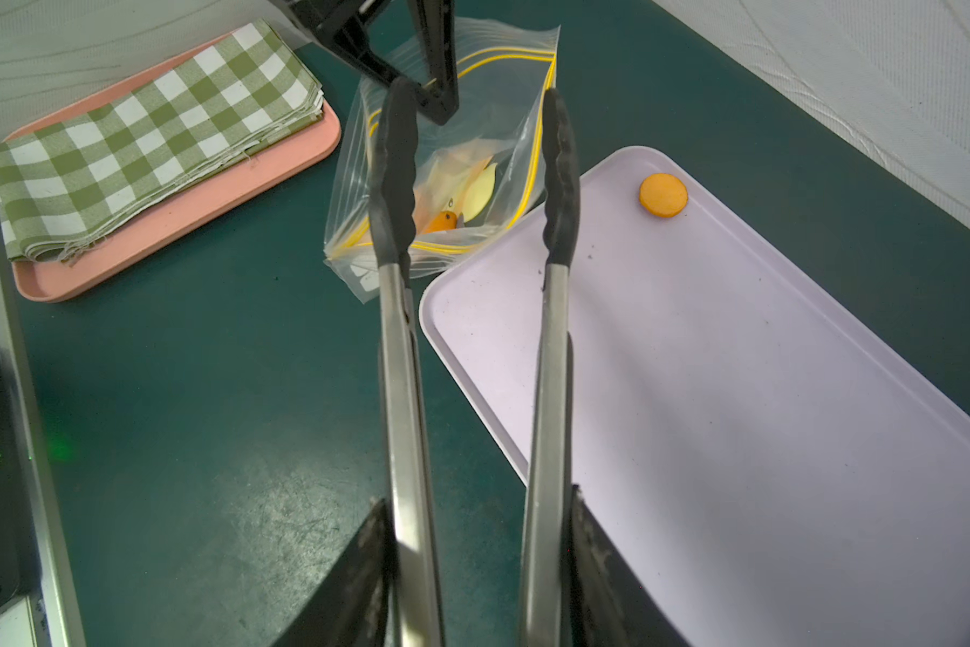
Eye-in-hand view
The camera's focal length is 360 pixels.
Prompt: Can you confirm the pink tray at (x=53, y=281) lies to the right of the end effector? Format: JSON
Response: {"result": false}

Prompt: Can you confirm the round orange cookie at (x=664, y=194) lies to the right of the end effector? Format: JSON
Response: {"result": true}

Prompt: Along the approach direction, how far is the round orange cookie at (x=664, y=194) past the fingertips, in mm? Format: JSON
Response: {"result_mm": 279}

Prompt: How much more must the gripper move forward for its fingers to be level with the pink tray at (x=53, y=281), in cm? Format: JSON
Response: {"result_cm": 23.3}

